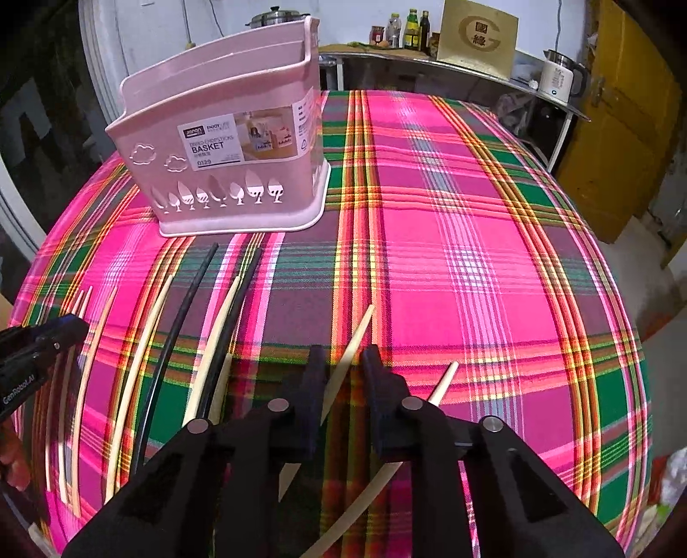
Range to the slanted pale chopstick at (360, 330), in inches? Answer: 5.3
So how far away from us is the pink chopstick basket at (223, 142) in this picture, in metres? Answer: 0.124
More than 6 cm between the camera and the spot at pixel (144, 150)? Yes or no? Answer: yes
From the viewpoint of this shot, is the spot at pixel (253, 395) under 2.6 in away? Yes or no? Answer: no
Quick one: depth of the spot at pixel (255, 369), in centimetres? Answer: 12.4
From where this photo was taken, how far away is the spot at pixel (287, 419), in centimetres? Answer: 7.1
